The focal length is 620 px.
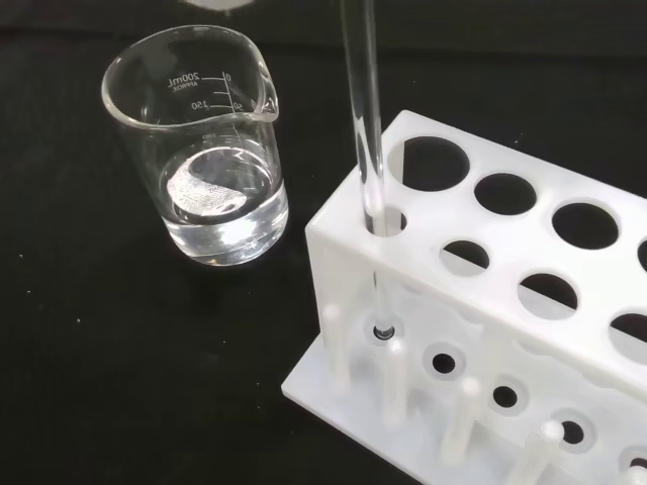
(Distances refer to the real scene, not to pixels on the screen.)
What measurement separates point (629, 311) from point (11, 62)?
1.377 ft

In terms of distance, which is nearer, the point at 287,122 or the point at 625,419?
the point at 625,419

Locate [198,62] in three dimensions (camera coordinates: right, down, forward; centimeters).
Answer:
(-5.9, -8.4, 28.6)

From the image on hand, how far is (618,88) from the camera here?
14.72 inches

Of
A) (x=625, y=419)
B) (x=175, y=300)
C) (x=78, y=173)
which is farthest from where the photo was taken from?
(x=78, y=173)

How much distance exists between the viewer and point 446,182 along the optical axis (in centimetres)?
34.0

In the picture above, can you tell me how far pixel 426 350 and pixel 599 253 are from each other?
0.097 meters

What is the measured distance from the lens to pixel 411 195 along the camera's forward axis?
223 mm

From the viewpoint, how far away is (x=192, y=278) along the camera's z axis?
0.315 m

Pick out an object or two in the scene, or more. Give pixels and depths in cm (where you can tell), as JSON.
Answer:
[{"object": "rod", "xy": [364, 121], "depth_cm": 18.1}, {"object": "beaker", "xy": [202, 153]}, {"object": "rack", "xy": [485, 302], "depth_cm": 19.5}]

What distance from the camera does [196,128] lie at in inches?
9.50

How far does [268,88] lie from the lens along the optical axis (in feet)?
0.835

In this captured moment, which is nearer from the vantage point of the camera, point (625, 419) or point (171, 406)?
point (625, 419)

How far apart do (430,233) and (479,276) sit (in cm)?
2.3

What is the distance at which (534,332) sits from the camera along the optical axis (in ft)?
0.613

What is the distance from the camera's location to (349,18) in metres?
0.164

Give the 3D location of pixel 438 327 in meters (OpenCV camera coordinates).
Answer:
(0.051, 0.039, 0.282)

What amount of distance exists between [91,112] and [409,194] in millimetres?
256
